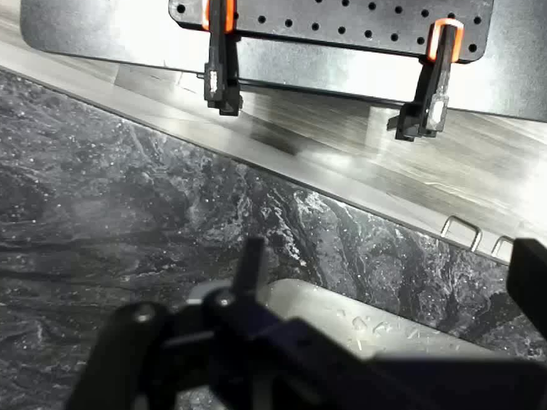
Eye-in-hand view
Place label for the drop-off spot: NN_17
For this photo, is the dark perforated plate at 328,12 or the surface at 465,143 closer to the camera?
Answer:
the dark perforated plate at 328,12
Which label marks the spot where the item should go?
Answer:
NN_17
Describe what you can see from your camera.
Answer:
You are looking down at a dark, marbled countertop with a metal sink set into it, partly hidden by black gripper parts at the bottom. Beyond the counter's edge is a greyish wood-look floor with two metal handles near the counter on the right. At the top, a dark plate full of holes is held to a dark, shiny surface by two black and orange clamps.
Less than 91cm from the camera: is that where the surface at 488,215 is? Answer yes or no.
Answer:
yes
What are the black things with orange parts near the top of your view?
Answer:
Clamps
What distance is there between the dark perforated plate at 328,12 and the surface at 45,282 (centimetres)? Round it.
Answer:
36cm
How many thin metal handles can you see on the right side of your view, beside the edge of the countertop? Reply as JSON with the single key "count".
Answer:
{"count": 2}
